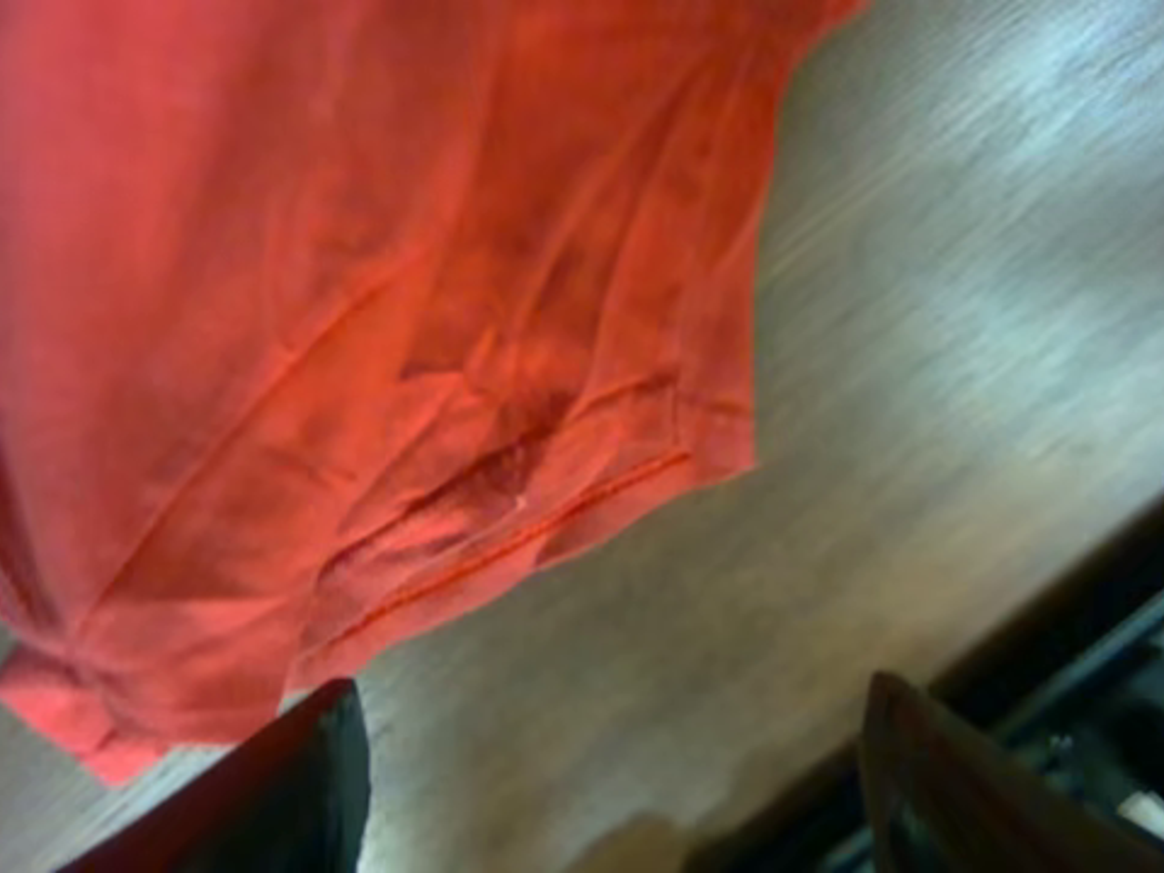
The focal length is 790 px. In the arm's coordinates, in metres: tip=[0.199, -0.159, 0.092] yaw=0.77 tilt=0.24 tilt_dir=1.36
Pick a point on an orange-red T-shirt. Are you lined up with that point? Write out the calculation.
Orange-red T-shirt: pixel (297, 258)
Where the gripper would land: (535, 447)
Offset right in the picture ≈ -0.045 m
Offset up in the picture ≈ 0.047 m
Picture right, in the arm's axes = (cos(yaw), sin(yaw)) = (cos(0.77), sin(0.77)) = (0.718, 0.696)
Picture up, in the arm's axes = (-sin(yaw), cos(yaw)) = (-0.696, 0.718)
Move = offset right × picture right + offset up × picture up = -0.045 × (0.718, 0.696) + 0.047 × (-0.696, 0.718) = (-0.065, 0.002) m
Target = tip + move = (0.199, -0.159) + (-0.065, 0.002) = (0.134, -0.157) m
Distance to move = √((-0.065)² + 0.002²) = 0.065 m
Lined up (within 0.02 m)? 0.065 ≥ 0.02, so no
